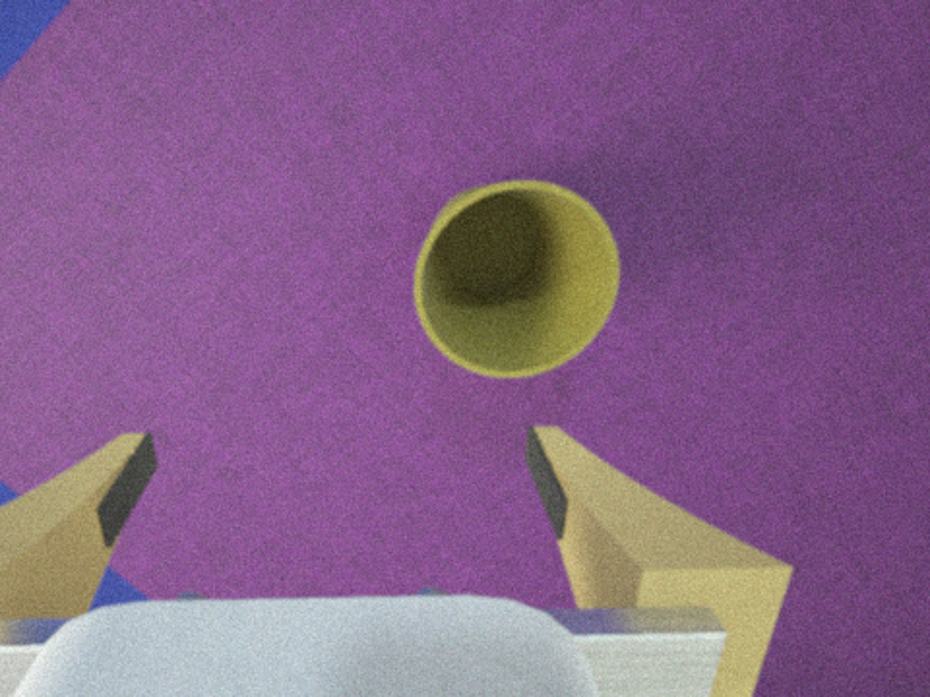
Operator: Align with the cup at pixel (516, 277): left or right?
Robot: right
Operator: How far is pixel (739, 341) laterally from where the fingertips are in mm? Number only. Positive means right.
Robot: 222
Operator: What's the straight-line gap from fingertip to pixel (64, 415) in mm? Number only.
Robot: 292
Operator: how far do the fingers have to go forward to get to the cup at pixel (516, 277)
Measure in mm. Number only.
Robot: 191
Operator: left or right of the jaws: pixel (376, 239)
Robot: right
